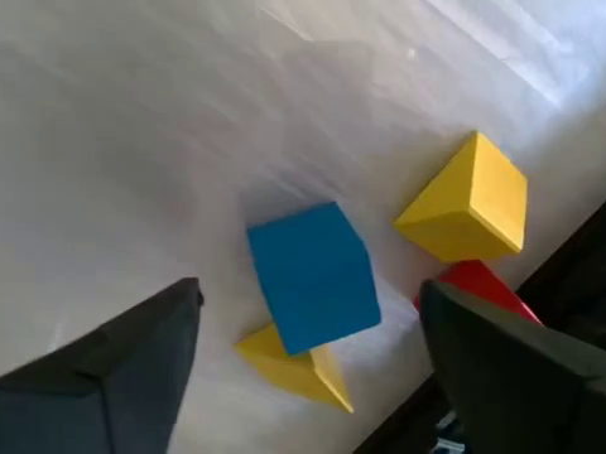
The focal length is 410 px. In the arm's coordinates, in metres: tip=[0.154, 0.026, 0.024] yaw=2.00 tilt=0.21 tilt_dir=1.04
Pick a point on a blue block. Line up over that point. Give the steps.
Blue block: pixel (313, 274)
Where the gripper would land: (309, 275)
Error right in the image ≈ 0.001 m
Error up in the image ≈ 0.000 m
Image right, in the arm's axes = (cos(yaw), sin(yaw)) = (cos(2.00), sin(2.00)) = (-0.416, 0.909)
Image up, in the arm's axes = (-sin(yaw), cos(yaw)) = (-0.909, -0.416)
Move = error right · image right + error up · image up = 0.001 · (-0.416, 0.909) + 0.000 · (-0.909, -0.416) = (0.000, 0.001) m
Target = tip + move = (0.154, 0.026) + (0.000, 0.001) = (0.154, 0.027) m
Distance to move = √(0.000² + 0.001²) = 0.001 m
Already lined up (within 0.02 m)? 0.001 < 0.02, so yes
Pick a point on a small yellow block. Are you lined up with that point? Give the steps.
Small yellow block: pixel (297, 366)
Where the gripper would land: (309, 275)
Error right in the image ≈ -0.002 m
Error up in the image ≈ -0.041 m
Image right, in the arm's axes = (cos(yaw), sin(yaw)) = (cos(2.00), sin(2.00)) = (-0.416, 0.909)
Image up, in the arm's axes = (-sin(yaw), cos(yaw)) = (-0.909, -0.416)
Move = error right · image right + error up · image up = -0.002 · (-0.416, 0.909) + (-0.041) · (-0.909, -0.416) = (0.038, 0.015) m
Target = tip + move = (0.154, 0.026) + (0.038, 0.015) = (0.192, 0.041) m
Distance to move = √(0.038² + 0.015²) = 0.041 m
Lined up (within 0.02 m)? 0.041 ≥ 0.02, so no
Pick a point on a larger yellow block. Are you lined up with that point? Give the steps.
Larger yellow block: pixel (467, 201)
Where the gripper would land: (309, 275)
Error right in the image ≈ 0.044 m
Error up in the image ≈ 0.020 m
Image right, in the arm's axes = (cos(yaw), sin(yaw)) = (cos(2.00), sin(2.00)) = (-0.416, 0.909)
Image up, in the arm's axes = (-sin(yaw), cos(yaw)) = (-0.909, -0.416)
Move = error right · image right + error up · image up = 0.044 · (-0.416, 0.909) + 0.020 · (-0.909, -0.416) = (-0.036, 0.032) m
Target = tip + move = (0.154, 0.026) + (-0.036, 0.032) = (0.118, 0.058) m
Distance to move = √((-0.036)² + 0.032²) = 0.048 m
Lined up (within 0.02 m)? 0.048 ≥ 0.02, so no
